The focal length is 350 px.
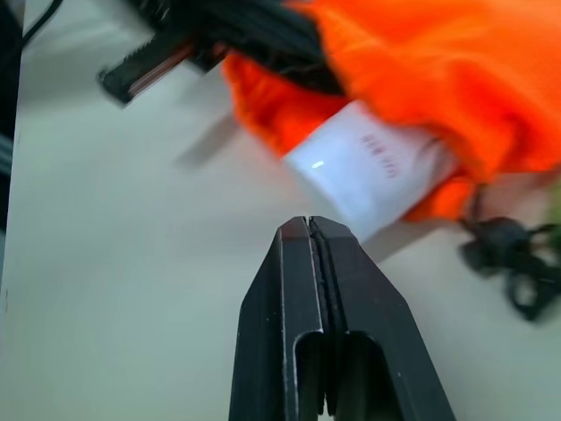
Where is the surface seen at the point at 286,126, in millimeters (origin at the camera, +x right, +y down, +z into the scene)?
(3, -37, 157)

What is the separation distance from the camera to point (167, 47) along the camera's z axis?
0.468ft

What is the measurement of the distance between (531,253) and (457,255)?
2.2cm

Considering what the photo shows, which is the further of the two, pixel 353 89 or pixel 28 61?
pixel 28 61

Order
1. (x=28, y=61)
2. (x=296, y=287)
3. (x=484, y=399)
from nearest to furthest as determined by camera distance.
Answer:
(x=296, y=287), (x=484, y=399), (x=28, y=61)

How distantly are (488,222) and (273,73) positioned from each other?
0.095 m

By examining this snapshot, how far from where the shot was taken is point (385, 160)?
0.116m

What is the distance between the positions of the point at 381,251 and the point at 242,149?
0.080 meters

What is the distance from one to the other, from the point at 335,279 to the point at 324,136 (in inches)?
2.59

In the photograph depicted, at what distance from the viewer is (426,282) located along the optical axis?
12.4 cm

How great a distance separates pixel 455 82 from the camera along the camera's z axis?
104 mm

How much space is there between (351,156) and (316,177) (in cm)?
1.4

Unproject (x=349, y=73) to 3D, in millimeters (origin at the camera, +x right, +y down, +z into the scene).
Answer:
(22, -43, 113)

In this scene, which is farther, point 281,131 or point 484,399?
point 281,131

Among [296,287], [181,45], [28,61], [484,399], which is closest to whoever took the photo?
[296,287]

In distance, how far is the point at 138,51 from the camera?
141 millimetres

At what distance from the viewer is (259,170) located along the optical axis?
0.160 metres

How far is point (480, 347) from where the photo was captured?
109 mm

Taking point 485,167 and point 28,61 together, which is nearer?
point 485,167

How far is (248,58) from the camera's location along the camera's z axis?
13.7 centimetres

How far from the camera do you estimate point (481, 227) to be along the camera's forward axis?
0.124m

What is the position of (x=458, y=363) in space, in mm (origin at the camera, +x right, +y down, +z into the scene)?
(54, 46, 107)

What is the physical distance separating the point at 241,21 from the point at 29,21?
0.227 m
